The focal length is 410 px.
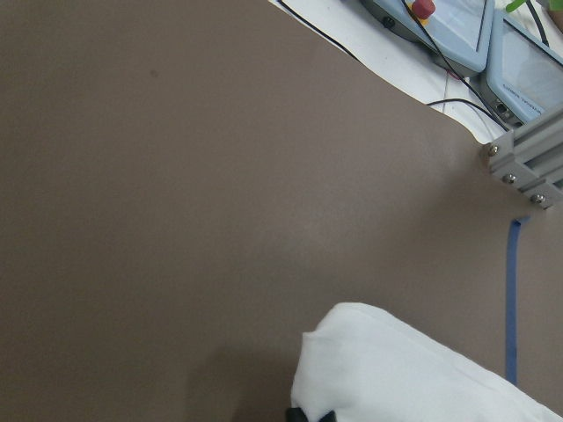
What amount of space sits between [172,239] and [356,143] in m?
0.146

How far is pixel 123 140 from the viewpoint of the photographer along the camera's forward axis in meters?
0.205

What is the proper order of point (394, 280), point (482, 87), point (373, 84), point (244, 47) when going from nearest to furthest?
1. point (394, 280)
2. point (244, 47)
3. point (373, 84)
4. point (482, 87)

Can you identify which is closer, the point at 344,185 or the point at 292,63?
the point at 344,185

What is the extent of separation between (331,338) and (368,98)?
193 millimetres

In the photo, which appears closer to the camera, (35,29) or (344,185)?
(35,29)

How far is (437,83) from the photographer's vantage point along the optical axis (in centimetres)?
55.5

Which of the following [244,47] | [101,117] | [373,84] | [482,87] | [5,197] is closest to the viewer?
[5,197]

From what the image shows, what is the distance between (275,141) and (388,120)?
0.103 metres

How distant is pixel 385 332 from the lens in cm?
19.3

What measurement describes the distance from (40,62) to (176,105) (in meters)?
0.068

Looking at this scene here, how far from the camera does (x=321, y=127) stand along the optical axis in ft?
0.889

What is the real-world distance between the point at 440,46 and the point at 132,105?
465mm

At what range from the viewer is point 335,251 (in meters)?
0.235

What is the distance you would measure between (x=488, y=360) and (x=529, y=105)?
18.30 inches

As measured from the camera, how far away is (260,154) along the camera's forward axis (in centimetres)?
24.0

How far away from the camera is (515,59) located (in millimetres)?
629

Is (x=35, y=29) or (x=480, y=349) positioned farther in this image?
(x=480, y=349)

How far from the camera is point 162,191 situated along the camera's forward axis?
0.203m

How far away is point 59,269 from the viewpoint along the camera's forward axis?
0.169 metres

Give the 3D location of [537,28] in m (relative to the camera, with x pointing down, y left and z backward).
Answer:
(-0.361, -0.497, -0.792)

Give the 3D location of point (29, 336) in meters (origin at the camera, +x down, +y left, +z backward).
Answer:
(0.047, 0.096, -0.155)

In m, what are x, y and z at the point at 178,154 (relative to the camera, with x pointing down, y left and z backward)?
(-0.031, 0.055, -0.215)
